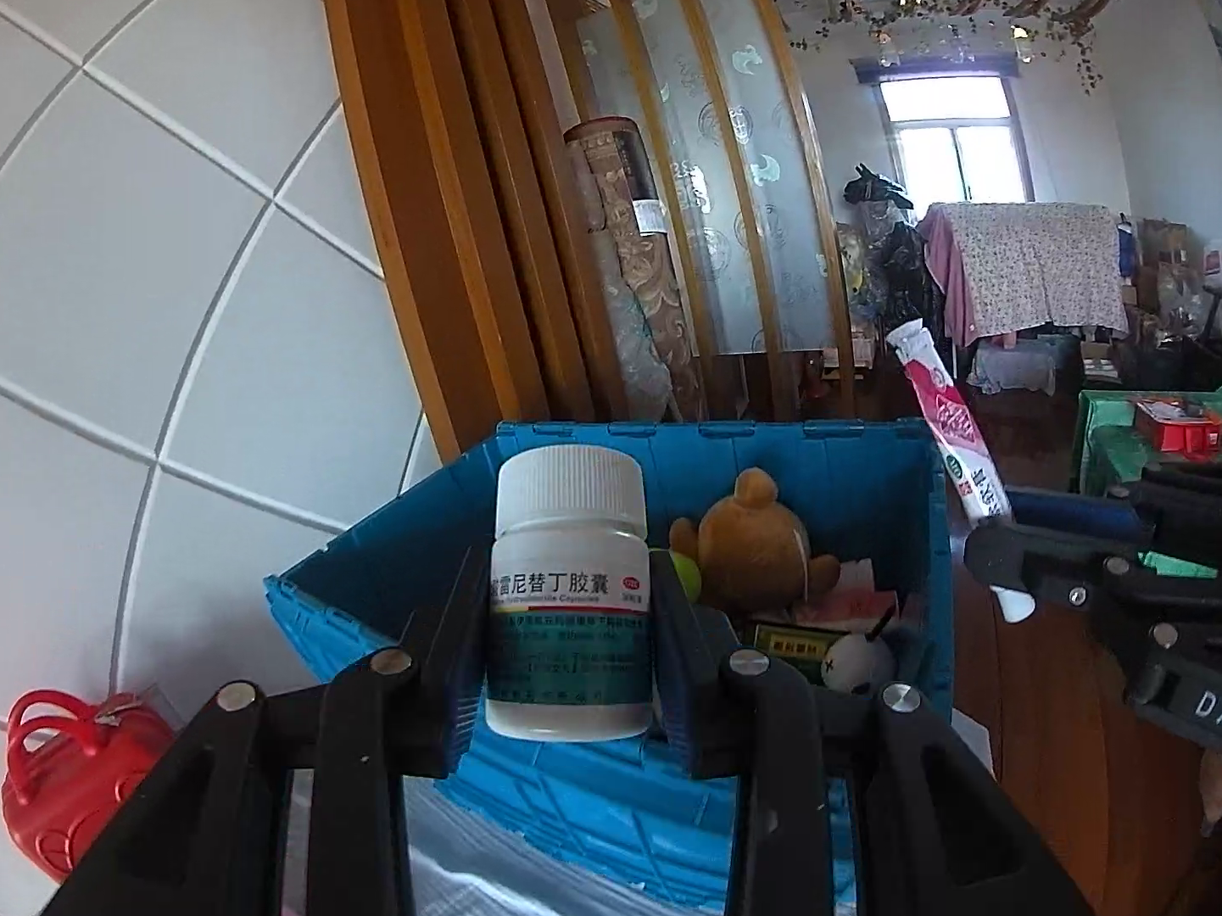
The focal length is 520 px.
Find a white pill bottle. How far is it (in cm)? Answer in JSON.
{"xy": [568, 595], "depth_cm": 9.4}
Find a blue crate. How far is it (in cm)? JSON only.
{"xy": [819, 450], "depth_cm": 48.7}
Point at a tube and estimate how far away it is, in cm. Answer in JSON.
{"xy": [951, 441], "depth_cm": 11.4}
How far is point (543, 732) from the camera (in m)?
0.086
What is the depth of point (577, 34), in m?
1.319
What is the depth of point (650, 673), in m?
0.097
